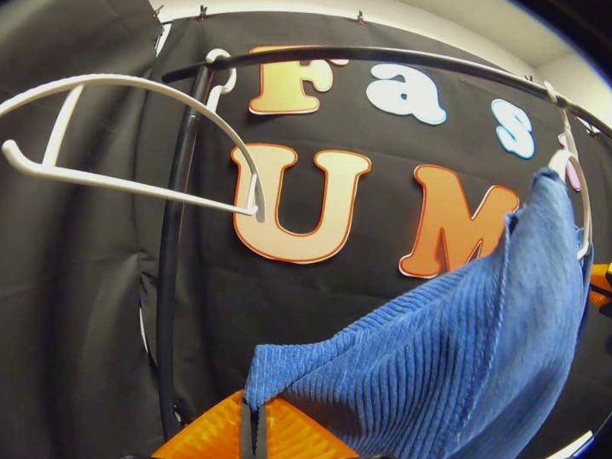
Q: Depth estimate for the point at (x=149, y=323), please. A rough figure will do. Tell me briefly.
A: 22 in or so.
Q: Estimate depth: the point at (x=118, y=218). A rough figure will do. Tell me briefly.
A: Approximately 20 in.
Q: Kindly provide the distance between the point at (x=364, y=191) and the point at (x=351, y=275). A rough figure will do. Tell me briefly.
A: They're about 9 in apart.
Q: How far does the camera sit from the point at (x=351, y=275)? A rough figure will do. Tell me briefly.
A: It's roughly 25 in from the lens.
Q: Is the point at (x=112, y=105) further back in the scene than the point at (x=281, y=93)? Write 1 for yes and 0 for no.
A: 0
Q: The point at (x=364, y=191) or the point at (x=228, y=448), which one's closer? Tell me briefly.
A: Going with the point at (x=228, y=448).
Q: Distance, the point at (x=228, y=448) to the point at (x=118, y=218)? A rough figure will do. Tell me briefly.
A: roughly 24 in
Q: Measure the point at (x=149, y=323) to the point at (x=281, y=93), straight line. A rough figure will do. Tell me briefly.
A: It comes to 30 in.
